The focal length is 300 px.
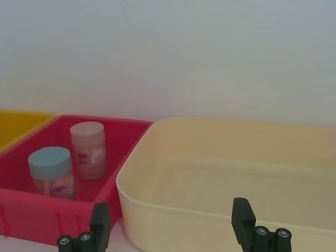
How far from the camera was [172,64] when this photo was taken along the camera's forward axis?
1.651 feet

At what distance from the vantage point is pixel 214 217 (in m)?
0.262

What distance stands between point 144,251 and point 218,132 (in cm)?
24.5

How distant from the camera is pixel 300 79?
1.490ft

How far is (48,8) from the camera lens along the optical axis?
52.0 centimetres

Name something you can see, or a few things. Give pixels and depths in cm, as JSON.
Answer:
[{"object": "red bin", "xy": [0, 211], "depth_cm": 31.9}]

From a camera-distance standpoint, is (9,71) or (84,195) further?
(9,71)

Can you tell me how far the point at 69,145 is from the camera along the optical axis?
1.698ft

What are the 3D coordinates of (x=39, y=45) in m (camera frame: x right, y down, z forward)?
(-0.243, -0.152, 0.554)

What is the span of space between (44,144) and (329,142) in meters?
0.444

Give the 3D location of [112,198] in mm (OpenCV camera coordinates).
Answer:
(-63, 83, 328)

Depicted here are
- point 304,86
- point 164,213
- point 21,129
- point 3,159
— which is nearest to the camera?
point 164,213

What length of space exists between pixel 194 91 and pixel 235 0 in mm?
153

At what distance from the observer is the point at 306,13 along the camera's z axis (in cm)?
42.0

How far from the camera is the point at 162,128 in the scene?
490 mm

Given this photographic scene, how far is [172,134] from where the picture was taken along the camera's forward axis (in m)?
0.501

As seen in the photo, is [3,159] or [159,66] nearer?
[3,159]

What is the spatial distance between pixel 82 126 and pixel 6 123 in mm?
207
